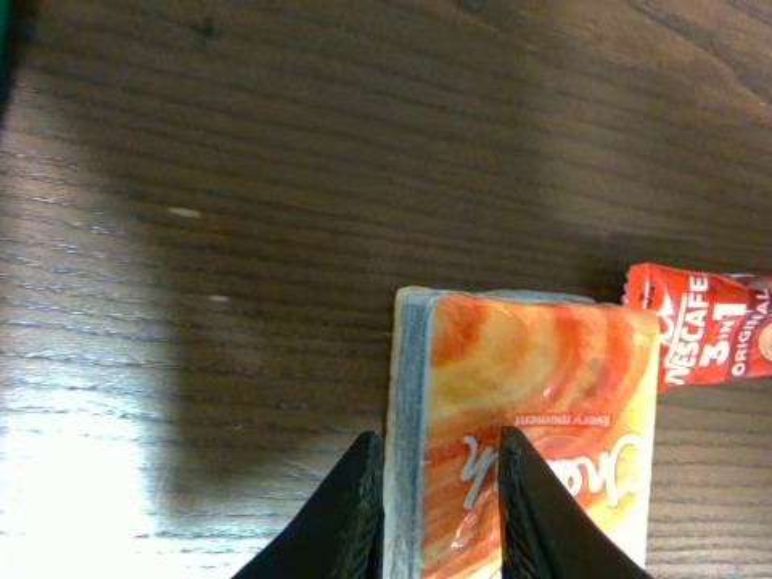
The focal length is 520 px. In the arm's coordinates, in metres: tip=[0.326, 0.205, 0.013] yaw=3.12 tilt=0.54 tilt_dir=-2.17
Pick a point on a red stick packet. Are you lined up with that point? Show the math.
Red stick packet: at (747, 324)
Going straight down, the gripper lands at: (431, 478)
Offset right in the image ≈ 0.086 m
Offset up in the image ≈ 0.027 m
Image right, in the arm's axes = (cos(yaw), sin(yaw)) = (cos(3.12), sin(3.12)) = (-1.000, 0.022)
Image up, in the arm's axes = (-sin(yaw), cos(yaw)) = (-0.022, -1.000)
Move = offset right · image right + offset up · image up = 0.086 · (-1.000, 0.022) + 0.027 · (-0.022, -1.000) = (-0.087, -0.025) m
Target = tip + move = (0.326, 0.205) + (-0.087, -0.025) = (0.239, 0.180) m
Distance to move = √((-0.087)² + (-0.025)²) = 0.091 m
Lined up (within 0.02 m)? 0.091 ≥ 0.02, so no
